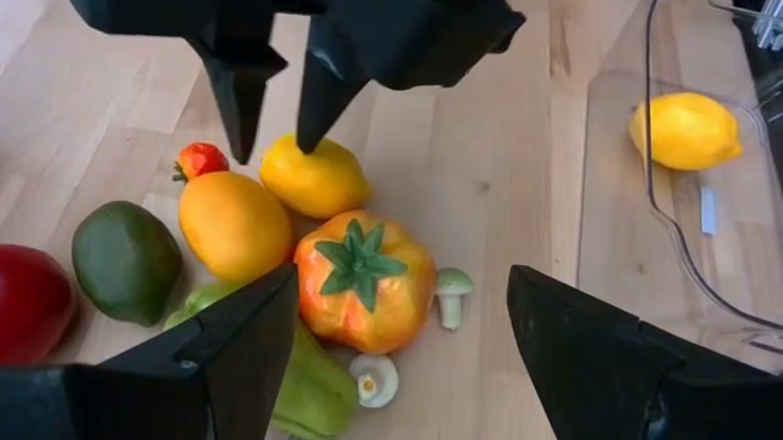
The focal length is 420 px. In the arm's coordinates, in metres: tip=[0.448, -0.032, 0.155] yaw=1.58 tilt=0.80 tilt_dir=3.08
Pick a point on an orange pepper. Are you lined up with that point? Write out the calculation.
Orange pepper: at (359, 283)
Spot straight below the gripper: (375, 347)
Error right in the picture ~ -0.009 m
Error up in the picture ~ 0.028 m
Picture right, in the arm's axes = (cos(yaw), sin(yaw)) = (cos(1.58), sin(1.58)) = (-0.009, 1.000)
Picture up, in the arm's axes = (-sin(yaw), cos(yaw)) = (-1.000, -0.009)
Move = error right * picture right + error up * picture up = -0.009 * (-0.009, 1.000) + 0.028 * (-1.000, -0.009) = (-0.028, -0.009) m
New position = tip + move = (0.448, -0.032) + (-0.028, -0.009) = (0.420, -0.041) m
Length of the move = sqrt((-0.028)**2 + (-0.009)**2) = 0.029 m
Lined up (within 0.02 m)? 0.029 >= 0.02, so no
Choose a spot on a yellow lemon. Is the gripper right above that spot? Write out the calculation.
Yellow lemon: at (326, 166)
Spot straight below the gripper: (375, 347)
Error right in the picture ~ -0.028 m
Error up in the picture ~ 0.104 m
Picture right, in the arm's axes = (cos(yaw), sin(yaw)) = (cos(1.58), sin(1.58)) = (-0.009, 1.000)
Picture up, in the arm's axes = (-sin(yaw), cos(yaw)) = (-1.000, -0.009)
Move = error right * picture right + error up * picture up = -0.028 * (-0.009, 1.000) + 0.104 * (-1.000, -0.009) = (-0.104, -0.029) m
New position = tip + move = (0.448, -0.032) + (-0.104, -0.029) = (0.344, -0.061) m
Length of the move = sqrt((-0.104)**2 + (-0.029)**2) = 0.108 m
Lined up (within 0.02 m)? 0.108 >= 0.02, so no
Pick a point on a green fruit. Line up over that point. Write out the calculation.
Green fruit: at (127, 260)
Spot straight below the gripper: (375, 347)
Error right in the picture ~ -0.134 m
Error up in the picture ~ 0.044 m
Picture right, in the arm's axes = (cos(yaw), sin(yaw)) = (cos(1.58), sin(1.58)) = (-0.009, 1.000)
Picture up, in the arm's axes = (-sin(yaw), cos(yaw)) = (-1.000, -0.009)
Move = error right * picture right + error up * picture up = -0.134 * (-0.009, 1.000) + 0.044 * (-1.000, -0.009) = (-0.043, -0.134) m
New position = tip + move = (0.448, -0.032) + (-0.043, -0.134) = (0.405, -0.166) m
Length of the move = sqrt((-0.043)**2 + (-0.134)**2) = 0.141 m
Lined up before the move (within 0.02 m)? 0.141 >= 0.02, so no
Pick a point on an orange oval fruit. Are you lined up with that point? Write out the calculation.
Orange oval fruit: at (236, 225)
Spot straight below the gripper: (375, 347)
Error right in the picture ~ -0.075 m
Error up in the picture ~ 0.063 m
Picture right, in the arm's axes = (cos(yaw), sin(yaw)) = (cos(1.58), sin(1.58)) = (-0.009, 1.000)
Picture up, in the arm's axes = (-sin(yaw), cos(yaw)) = (-1.000, -0.009)
Move = error right * picture right + error up * picture up = -0.075 * (-0.009, 1.000) + 0.063 * (-1.000, -0.009) = (-0.062, -0.076) m
New position = tip + move = (0.448, -0.032) + (-0.062, -0.076) = (0.386, -0.108) m
Length of the move = sqrt((-0.062)**2 + (-0.076)**2) = 0.098 m
Lined up (within 0.02 m)? 0.098 >= 0.02, so no
